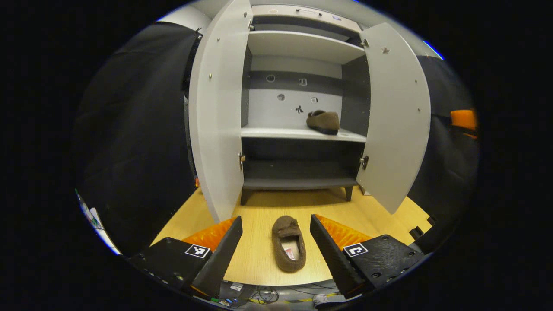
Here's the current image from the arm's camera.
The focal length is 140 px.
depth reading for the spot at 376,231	32.9cm
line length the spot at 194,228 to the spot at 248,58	77.4cm
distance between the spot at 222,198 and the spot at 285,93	55.2cm
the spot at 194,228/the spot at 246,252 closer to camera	the spot at 246,252
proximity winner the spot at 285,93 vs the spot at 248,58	the spot at 248,58
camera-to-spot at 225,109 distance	25.2cm
